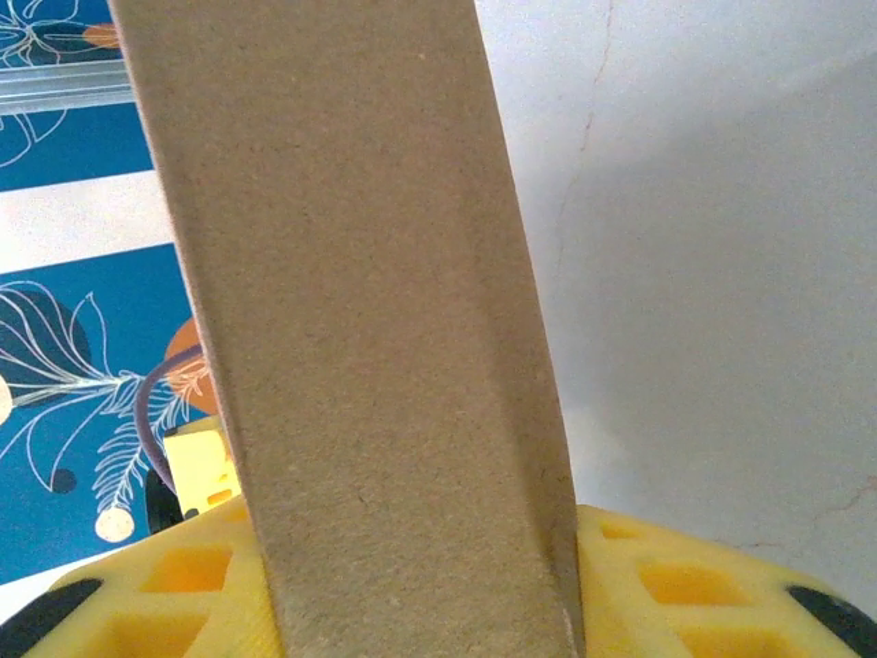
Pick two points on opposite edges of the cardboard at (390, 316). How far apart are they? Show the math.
Actual span ≈ 4.2 cm
Edge pixels: (209, 357), (534, 285)
Span in pixels = √((534 - 209)² + (357 - 285)²) = 333 px
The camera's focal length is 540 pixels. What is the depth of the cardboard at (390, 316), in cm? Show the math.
Depth = focal length × actual span / span in pixels = 540 × 4.2 / 333 = 6.8 cm
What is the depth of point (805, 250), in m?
0.153
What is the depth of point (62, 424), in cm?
74.3
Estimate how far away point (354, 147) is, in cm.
6.7
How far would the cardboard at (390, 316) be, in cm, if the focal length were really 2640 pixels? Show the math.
Depth = focal length × actual span / span in pixels = 2640 × 4.2 / 333 = 33.3 cm
